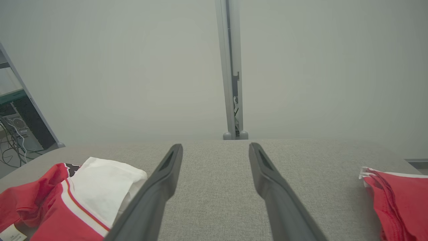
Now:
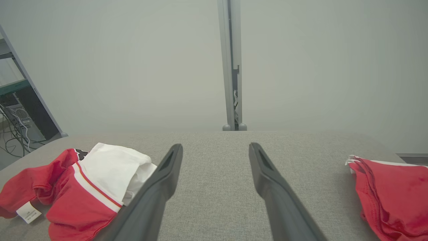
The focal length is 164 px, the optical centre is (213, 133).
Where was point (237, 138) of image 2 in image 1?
[239, 148]
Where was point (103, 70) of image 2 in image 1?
[99, 79]
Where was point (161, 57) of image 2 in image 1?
[158, 64]
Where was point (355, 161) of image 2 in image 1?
[370, 175]
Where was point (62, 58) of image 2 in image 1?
[58, 67]
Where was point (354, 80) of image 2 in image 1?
[357, 84]
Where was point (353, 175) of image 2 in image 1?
[367, 189]
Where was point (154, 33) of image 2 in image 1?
[151, 41]
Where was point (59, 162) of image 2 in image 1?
[46, 179]
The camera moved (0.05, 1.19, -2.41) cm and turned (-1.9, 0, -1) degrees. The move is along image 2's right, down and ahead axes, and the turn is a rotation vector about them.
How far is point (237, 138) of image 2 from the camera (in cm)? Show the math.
In image 1: (239, 148)
Lens distortion: small
With the camera's turn undone = (239, 148) rotated by (1.9, 0, 1) degrees = (239, 143)
Parallax in y = 143 - 138 = 5 px, too small to triangulate
Depth by eye ≈ 45.0 cm
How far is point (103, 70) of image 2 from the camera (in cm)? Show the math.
In image 1: (99, 79)
Lens distortion: small
With the camera's turn undone = (99, 79) rotated by (1.9, 0, 1) degrees = (99, 71)
Parallax in x = 99 - 103 = -4 px, too small to triangulate
Depth by eye ≈ 72.8 cm
